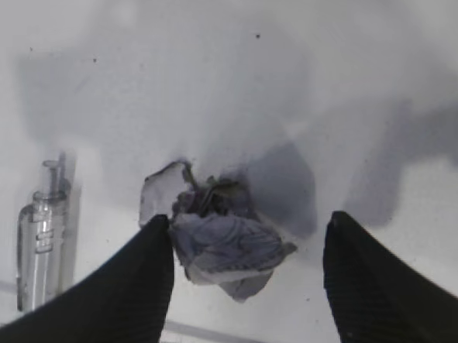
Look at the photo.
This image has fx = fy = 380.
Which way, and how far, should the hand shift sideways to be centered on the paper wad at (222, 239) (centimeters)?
Left by 0.7 centimeters.
